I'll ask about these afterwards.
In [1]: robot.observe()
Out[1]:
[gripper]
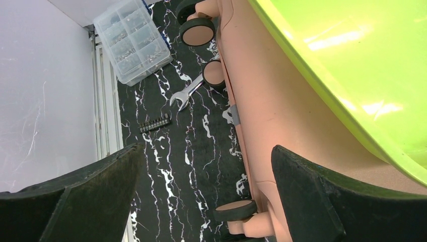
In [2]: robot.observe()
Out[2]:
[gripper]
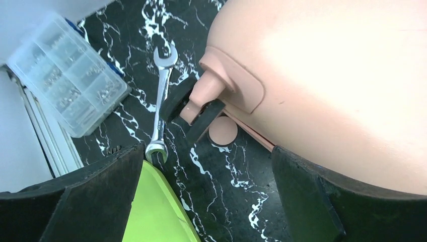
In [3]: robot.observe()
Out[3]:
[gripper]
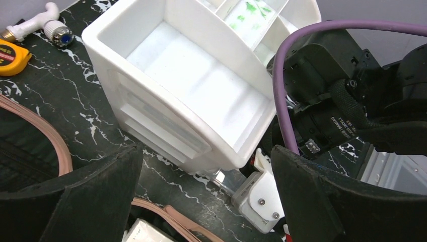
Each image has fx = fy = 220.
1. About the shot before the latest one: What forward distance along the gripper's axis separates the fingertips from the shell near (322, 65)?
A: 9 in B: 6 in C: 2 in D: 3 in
C
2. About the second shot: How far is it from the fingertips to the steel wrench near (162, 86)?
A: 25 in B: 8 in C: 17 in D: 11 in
D
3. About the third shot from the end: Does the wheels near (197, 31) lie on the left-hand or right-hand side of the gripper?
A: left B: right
A
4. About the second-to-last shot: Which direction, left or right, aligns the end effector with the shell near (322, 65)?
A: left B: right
B
